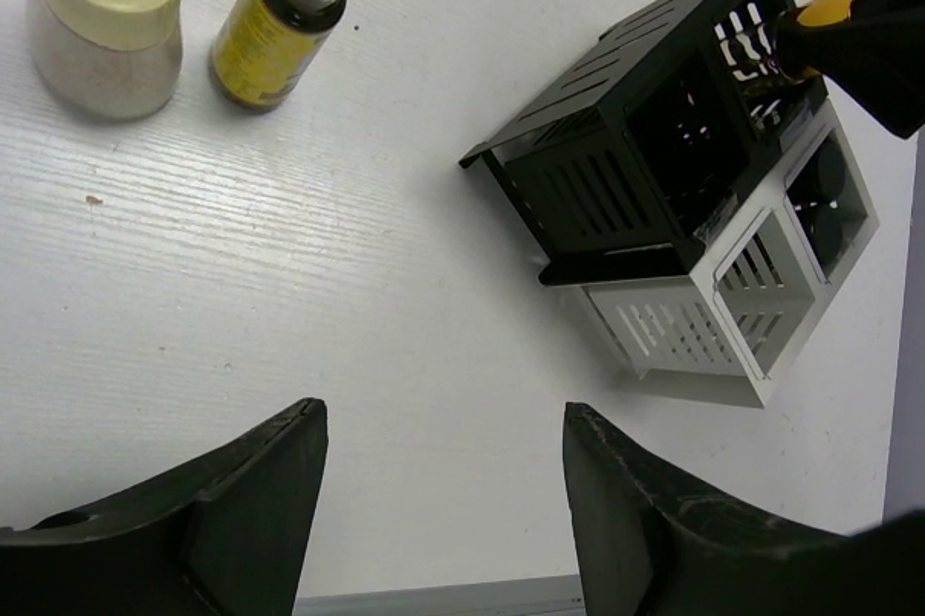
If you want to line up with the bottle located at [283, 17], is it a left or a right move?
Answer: Left.
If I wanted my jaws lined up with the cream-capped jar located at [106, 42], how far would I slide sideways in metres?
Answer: Left 0.132 meters.
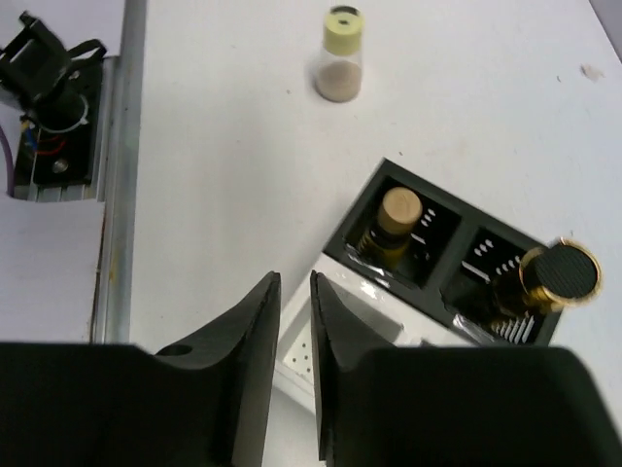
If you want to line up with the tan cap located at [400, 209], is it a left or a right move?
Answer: Right.
